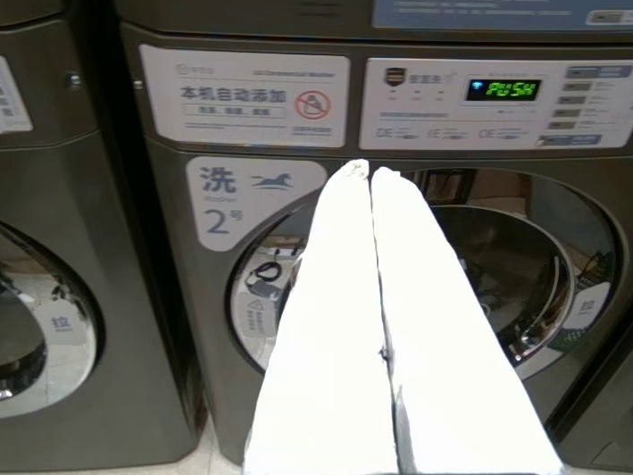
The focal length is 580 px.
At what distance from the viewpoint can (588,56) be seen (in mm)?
531

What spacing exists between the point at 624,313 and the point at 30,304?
867 mm

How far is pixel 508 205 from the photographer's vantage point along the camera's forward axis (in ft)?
2.25

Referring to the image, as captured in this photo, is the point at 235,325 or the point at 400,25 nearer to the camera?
the point at 400,25

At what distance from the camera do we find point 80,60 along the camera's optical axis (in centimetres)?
56.7

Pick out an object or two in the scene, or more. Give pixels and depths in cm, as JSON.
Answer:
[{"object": "green display reading PUSH", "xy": [502, 87], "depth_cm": 55.2}]

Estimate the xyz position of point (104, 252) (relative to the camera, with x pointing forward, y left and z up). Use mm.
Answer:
(747, 272, -18)

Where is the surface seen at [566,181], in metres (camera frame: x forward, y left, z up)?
(0.651, -0.277, 0.062)

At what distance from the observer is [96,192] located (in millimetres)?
677

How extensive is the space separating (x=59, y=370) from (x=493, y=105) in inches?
28.81

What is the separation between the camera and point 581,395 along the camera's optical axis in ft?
3.66

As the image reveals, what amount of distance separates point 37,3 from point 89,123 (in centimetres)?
13.6

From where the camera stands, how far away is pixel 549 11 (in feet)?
1.62

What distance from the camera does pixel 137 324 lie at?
878mm

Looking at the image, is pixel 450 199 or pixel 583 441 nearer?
pixel 450 199

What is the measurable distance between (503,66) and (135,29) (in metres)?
0.34

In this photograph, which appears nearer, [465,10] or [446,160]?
[465,10]

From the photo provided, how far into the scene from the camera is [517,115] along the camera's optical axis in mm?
577
